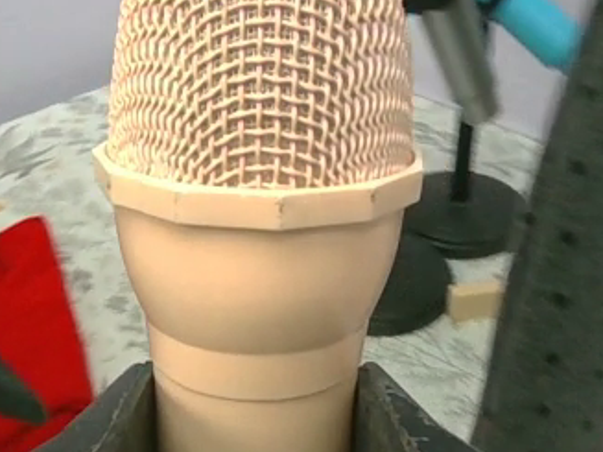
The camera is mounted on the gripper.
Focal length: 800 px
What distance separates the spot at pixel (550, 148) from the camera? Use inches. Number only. 9.3
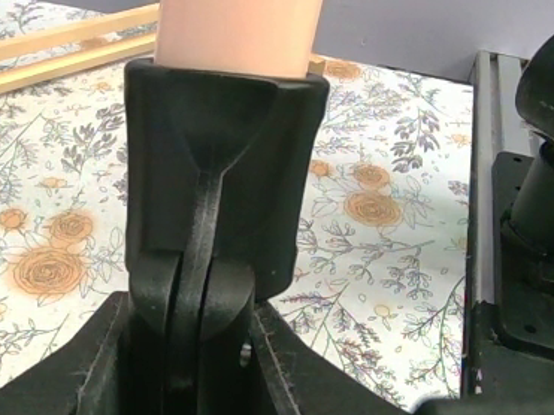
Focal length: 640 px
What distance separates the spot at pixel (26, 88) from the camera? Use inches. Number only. 20.6
